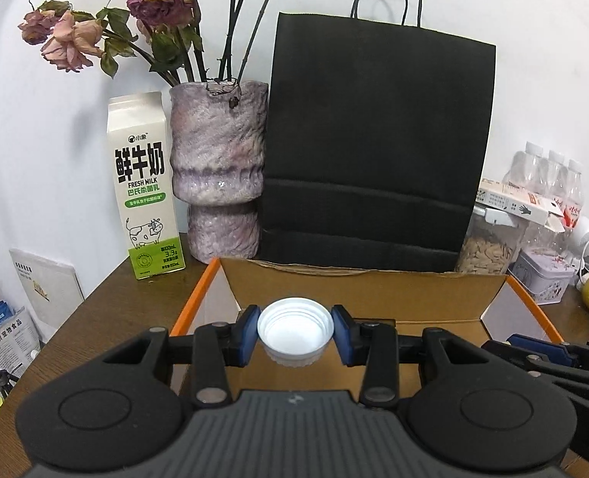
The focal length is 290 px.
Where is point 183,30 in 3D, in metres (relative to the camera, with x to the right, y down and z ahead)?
(-0.113, -0.211, 0.217)

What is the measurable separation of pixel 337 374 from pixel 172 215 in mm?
261

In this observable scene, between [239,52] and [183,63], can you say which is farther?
[239,52]

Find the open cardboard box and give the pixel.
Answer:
(366, 293)

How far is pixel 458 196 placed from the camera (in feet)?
0.958

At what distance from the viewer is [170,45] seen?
0.250m

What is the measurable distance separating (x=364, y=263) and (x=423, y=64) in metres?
0.248

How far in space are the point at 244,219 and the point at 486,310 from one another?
33.1cm

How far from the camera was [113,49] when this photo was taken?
0.216 meters

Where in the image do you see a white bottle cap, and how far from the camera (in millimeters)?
(294, 331), 127 millimeters

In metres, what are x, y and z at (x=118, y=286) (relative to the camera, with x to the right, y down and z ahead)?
(-0.234, 0.062, 0.325)

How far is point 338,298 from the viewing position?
0.285 m

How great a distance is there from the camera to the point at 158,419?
0.046m

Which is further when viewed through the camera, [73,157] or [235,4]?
[73,157]

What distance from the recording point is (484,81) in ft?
0.736

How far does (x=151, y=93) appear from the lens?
0.939 feet

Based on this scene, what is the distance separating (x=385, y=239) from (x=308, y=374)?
184mm

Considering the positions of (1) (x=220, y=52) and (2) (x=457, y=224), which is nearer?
(2) (x=457, y=224)

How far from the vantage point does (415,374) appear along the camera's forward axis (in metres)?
0.230
